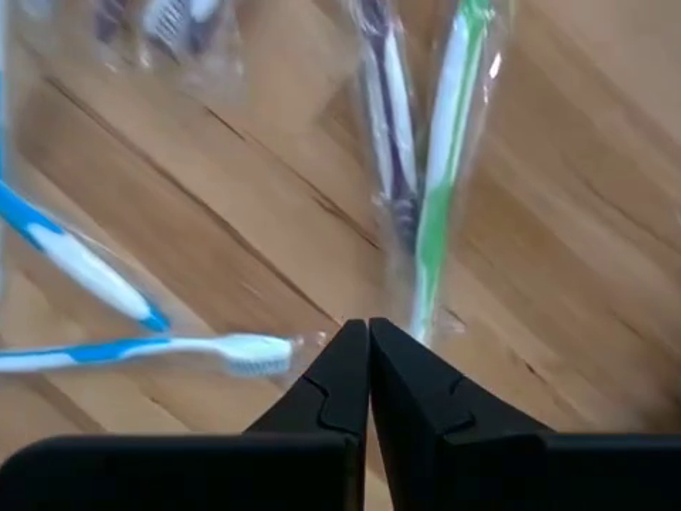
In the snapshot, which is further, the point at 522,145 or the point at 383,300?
the point at 383,300

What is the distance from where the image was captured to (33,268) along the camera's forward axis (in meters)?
0.21

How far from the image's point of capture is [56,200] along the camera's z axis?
199 mm

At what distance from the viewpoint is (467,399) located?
6.6 cm

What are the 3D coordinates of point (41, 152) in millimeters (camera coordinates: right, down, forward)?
(-129, -45, 195)

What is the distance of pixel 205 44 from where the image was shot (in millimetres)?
168

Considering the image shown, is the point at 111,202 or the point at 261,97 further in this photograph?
the point at 111,202

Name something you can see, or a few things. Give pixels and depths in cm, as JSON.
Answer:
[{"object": "green-handled toothbrush", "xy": [447, 169], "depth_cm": 16.7}]

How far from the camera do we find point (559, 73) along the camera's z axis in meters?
0.16

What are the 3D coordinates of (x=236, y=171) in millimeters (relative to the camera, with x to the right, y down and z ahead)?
(-42, -34, 184)

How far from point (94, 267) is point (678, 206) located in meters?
0.23

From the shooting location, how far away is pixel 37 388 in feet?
0.75

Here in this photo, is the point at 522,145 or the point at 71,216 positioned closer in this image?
the point at 522,145

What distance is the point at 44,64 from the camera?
0.606 feet

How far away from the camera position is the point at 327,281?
0.19 meters

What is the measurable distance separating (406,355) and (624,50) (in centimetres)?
14.0

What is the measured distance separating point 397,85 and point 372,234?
0.06 meters

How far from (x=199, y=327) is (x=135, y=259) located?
0.04 m
